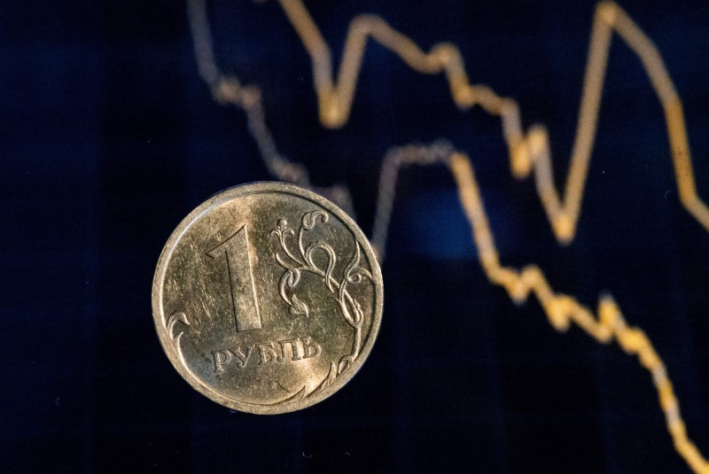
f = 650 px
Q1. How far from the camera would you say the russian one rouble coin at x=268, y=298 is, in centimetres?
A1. 5.8cm

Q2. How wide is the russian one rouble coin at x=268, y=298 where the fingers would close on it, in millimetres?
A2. 20mm

